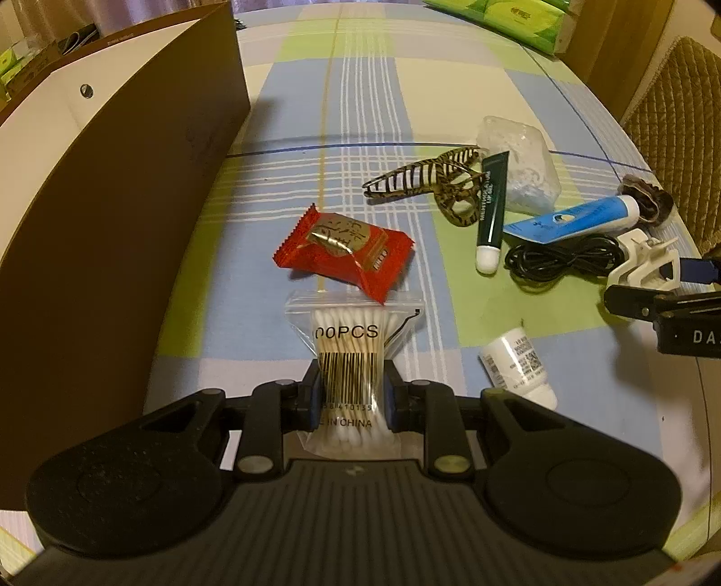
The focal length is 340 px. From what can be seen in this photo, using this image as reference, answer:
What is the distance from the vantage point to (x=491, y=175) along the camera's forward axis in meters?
0.184

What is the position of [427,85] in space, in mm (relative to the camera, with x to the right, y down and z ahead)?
(74, -203, 292)

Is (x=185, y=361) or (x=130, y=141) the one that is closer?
(x=130, y=141)

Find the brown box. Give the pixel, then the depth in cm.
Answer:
(135, 235), 14.8 cm

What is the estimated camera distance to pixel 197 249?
7.89 inches

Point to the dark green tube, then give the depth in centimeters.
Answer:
(490, 212), 18.2 centimeters

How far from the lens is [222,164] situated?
23.8 cm

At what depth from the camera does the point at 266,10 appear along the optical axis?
43.1cm

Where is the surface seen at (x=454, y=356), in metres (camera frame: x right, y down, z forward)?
(0.051, 0.037, 0.168)

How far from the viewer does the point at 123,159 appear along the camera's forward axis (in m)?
0.124

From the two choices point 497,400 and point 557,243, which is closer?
point 497,400

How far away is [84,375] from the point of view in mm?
109

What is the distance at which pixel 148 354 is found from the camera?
0.533 ft

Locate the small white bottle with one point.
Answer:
[518,365]

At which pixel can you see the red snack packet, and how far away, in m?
(345, 250), 0.165 m

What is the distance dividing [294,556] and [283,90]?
1.134 ft

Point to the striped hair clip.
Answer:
(433, 183)

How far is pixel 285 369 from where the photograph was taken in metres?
0.164

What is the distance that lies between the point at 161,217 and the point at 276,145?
0.377ft

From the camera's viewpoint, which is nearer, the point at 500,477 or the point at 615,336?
the point at 500,477

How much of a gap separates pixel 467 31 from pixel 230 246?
485mm

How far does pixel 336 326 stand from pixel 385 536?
100mm
